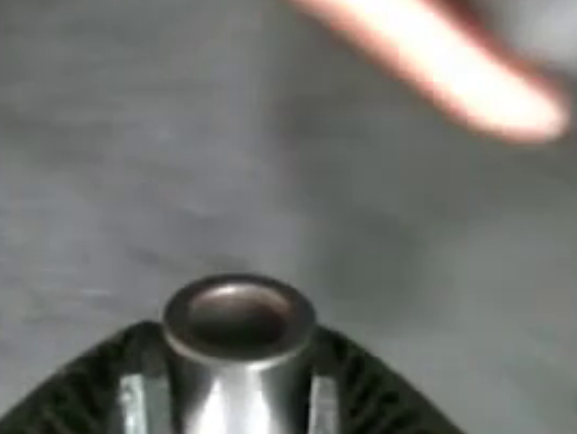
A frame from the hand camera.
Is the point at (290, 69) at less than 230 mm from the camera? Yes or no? Yes
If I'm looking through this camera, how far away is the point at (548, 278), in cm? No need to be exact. 14 cm
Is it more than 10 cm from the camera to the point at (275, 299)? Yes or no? Yes
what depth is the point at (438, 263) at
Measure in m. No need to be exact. 0.14 m
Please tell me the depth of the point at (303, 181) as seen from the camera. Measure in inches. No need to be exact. 5 in
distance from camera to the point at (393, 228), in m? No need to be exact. 0.14 m
